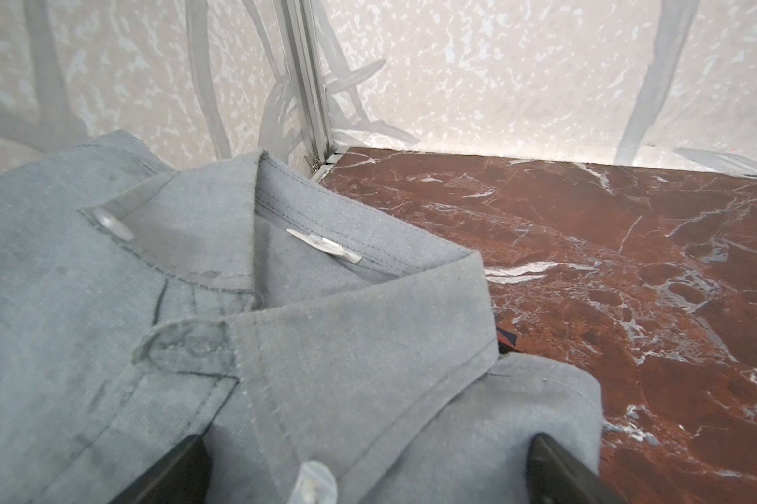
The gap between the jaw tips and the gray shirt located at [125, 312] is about 3.6 inches.
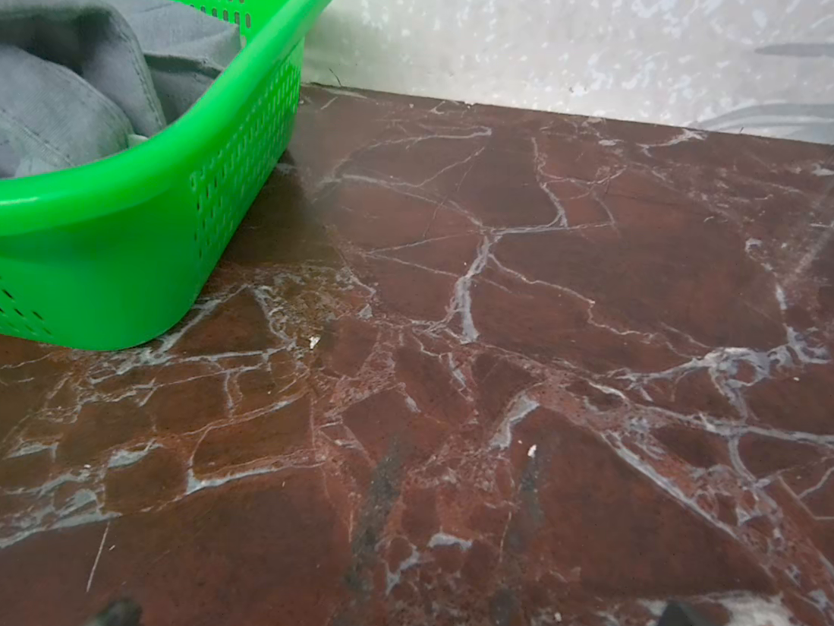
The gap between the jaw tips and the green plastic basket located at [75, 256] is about 5.5 inches.
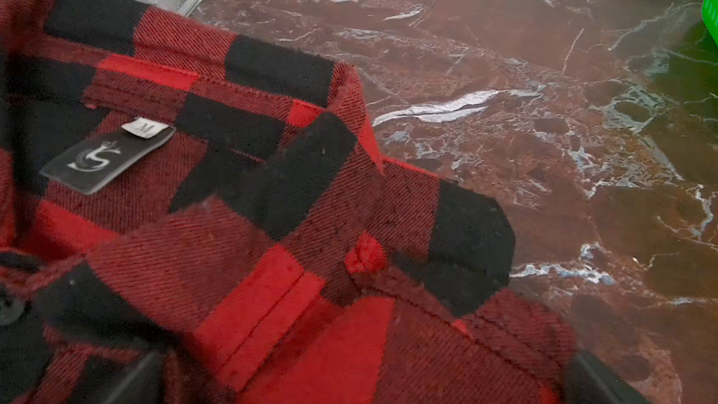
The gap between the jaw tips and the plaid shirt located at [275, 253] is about 1.5 inches.
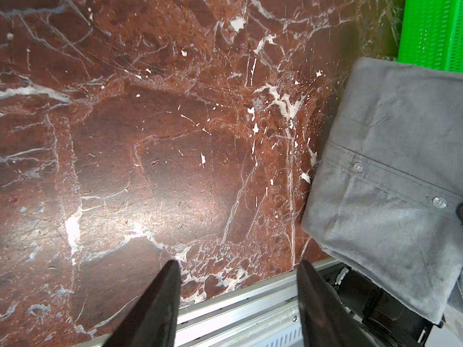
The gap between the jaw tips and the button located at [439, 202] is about 10.9 inches.
